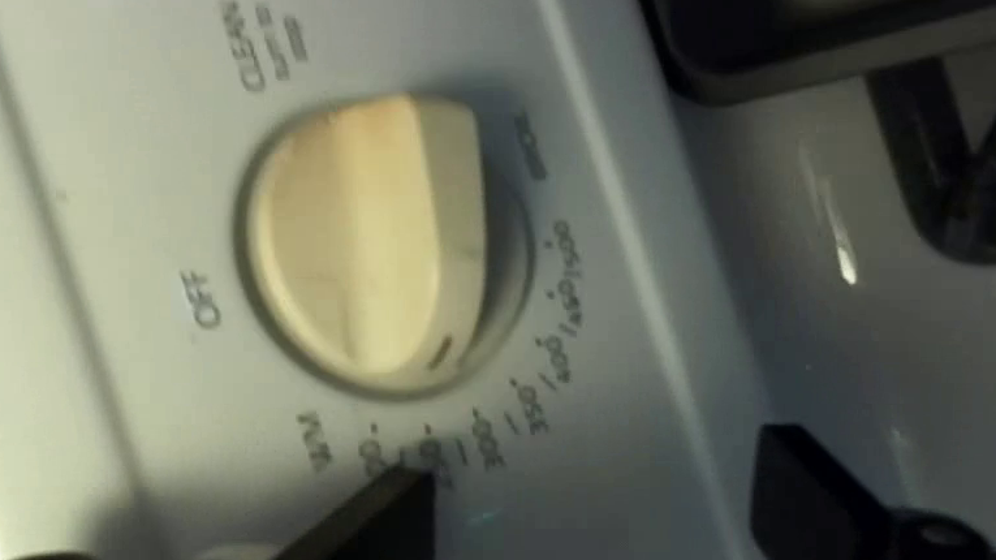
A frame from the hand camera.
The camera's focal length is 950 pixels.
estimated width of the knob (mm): 38
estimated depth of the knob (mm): 149
